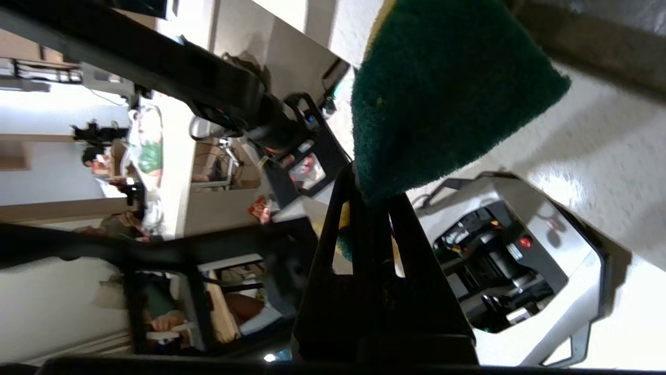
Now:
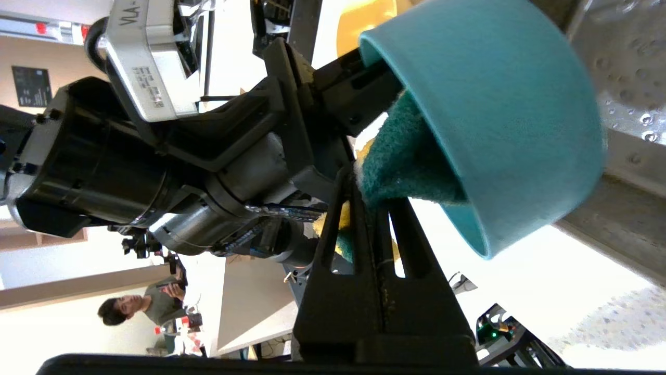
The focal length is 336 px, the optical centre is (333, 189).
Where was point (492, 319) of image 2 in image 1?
[449, 240]
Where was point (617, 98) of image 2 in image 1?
out of view
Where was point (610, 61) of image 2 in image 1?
out of view
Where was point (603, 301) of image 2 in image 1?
[566, 118]
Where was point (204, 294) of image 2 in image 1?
[166, 216]
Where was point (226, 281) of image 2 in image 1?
[190, 203]
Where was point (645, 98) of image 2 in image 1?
out of view
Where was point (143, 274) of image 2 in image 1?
[97, 207]
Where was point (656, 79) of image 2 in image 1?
out of view
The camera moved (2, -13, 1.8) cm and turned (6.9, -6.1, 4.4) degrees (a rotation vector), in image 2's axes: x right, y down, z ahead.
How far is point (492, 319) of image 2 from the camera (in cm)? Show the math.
Same point in image 1: (449, 240)
Lens distortion: small
Corrected for the turn = (449, 240) rotated by (-6.9, 6.1, -4.4) degrees = (500, 274)
Disparity in y = 274 − 319 = -45 px
Pixels from centre = 274 − 189 = 85 px
Depth = (focal length × move down − pixels from centre × move ahead) / disparity = (336 × (-13) − 85 × 1.8) / (-45) = (-4368 − 153) / (-45) = -4521 / (-45) = 100.5 cm
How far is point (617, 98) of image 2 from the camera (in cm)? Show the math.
Same point in image 1: out of view, so can't triangulate
Estimated depth ≈ 40.8 cm
